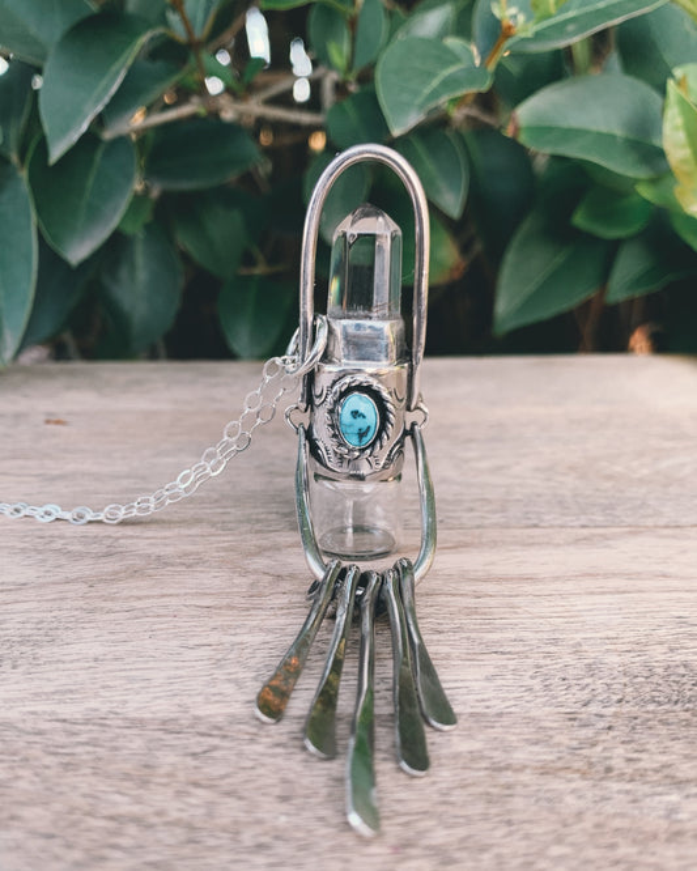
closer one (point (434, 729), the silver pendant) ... point (434, 729)
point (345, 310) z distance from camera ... 18.7 cm
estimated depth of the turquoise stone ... 18.0 cm
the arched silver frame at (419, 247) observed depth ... 18.6 cm
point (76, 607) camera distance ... 17.7 cm
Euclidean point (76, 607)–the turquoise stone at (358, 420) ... 4.9 cm
